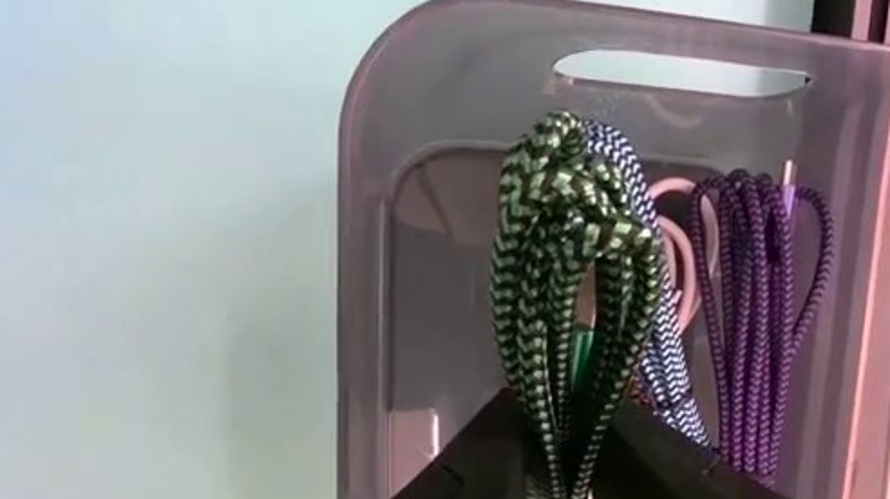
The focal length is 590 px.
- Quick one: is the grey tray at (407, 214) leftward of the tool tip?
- yes
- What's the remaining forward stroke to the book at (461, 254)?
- not in view
